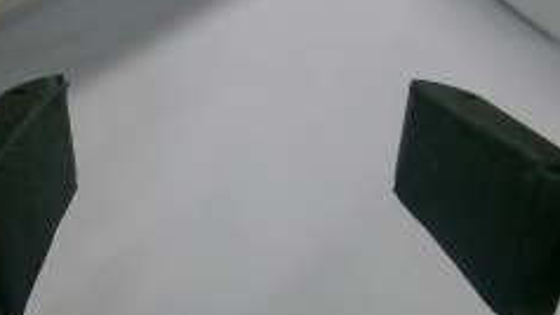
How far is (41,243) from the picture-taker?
86 mm

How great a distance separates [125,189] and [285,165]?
71 millimetres

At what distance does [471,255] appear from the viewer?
0.095 metres

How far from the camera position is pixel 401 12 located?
0.283 metres

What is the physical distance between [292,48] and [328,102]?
0.103 feet

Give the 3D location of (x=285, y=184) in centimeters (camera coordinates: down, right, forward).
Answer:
(1.1, 0.2, 22.6)

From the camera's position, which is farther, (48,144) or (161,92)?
(161,92)

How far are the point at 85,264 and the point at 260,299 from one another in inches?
2.72

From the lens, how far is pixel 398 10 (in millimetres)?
283

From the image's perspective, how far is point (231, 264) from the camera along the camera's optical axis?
20.6cm

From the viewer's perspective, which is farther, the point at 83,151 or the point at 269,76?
the point at 269,76

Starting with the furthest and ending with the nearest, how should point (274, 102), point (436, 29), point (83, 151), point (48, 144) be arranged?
point (436, 29)
point (274, 102)
point (83, 151)
point (48, 144)

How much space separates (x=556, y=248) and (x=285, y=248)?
0.140 meters

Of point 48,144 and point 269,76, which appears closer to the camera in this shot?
point 48,144

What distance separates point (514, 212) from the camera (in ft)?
0.278

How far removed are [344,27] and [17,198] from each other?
21.6cm

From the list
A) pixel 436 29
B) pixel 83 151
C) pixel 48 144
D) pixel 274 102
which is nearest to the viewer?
pixel 48 144

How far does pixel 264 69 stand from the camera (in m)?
0.240

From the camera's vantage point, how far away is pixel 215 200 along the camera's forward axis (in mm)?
211

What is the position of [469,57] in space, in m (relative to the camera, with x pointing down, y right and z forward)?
(-0.054, 0.100, 0.290)

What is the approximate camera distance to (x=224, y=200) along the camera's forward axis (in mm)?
213

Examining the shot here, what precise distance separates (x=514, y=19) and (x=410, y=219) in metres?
0.149

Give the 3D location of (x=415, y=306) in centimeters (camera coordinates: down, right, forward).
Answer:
(6.3, 5.6, 23.1)
